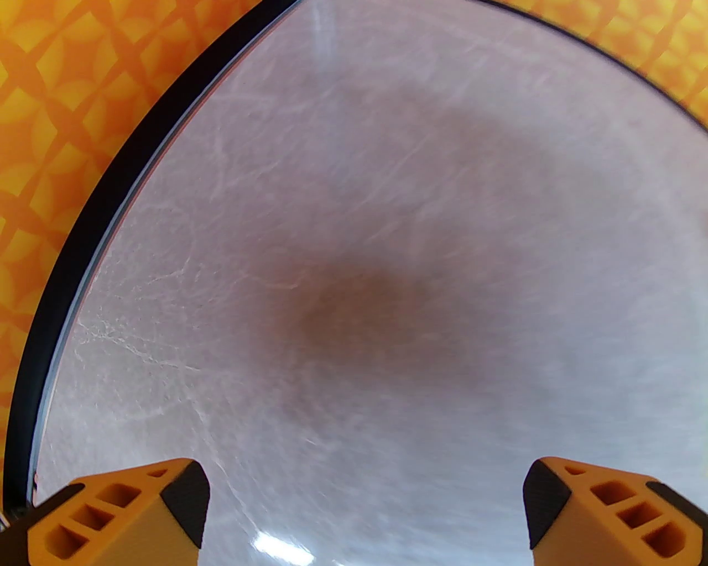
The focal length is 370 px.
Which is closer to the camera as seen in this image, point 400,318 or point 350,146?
point 400,318

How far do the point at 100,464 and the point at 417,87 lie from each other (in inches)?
14.09

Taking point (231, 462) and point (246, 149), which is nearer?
point (231, 462)

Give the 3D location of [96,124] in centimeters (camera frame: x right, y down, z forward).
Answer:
(-20.6, -13.7, 21.2)

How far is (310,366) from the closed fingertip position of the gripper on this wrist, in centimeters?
10.9

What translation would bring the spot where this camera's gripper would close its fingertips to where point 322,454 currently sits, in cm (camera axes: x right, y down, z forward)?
(-1.2, 3.9, 9.5)

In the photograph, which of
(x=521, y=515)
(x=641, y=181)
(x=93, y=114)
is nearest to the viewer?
(x=521, y=515)

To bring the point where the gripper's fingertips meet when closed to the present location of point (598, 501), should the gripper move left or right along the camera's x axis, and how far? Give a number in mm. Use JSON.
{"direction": "right", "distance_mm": 60}

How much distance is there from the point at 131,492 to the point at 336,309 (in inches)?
5.92

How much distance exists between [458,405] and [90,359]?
239 millimetres

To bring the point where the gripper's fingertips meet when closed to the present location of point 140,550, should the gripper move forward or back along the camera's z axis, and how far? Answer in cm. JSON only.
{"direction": "back", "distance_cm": 3.8}

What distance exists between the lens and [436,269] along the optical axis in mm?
211

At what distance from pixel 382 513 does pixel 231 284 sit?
0.157m

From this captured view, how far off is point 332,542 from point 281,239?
0.180 metres

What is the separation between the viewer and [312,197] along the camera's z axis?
22.5 cm

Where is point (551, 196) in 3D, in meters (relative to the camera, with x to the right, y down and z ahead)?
(0.136, -0.069, 0.222)

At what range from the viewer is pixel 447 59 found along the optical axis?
25.9cm

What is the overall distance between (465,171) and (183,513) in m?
0.236

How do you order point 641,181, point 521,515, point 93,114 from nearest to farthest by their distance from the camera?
1. point 521,515
2. point 93,114
3. point 641,181

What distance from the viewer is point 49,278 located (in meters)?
0.218

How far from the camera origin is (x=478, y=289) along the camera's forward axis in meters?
0.207

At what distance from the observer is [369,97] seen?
0.246 meters

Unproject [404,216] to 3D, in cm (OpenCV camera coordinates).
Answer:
(3.0, -4.7, 21.9)

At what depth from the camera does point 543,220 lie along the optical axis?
8.56 inches

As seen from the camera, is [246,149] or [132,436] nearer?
[132,436]

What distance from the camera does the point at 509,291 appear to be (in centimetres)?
20.6

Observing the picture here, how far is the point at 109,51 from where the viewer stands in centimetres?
18.3
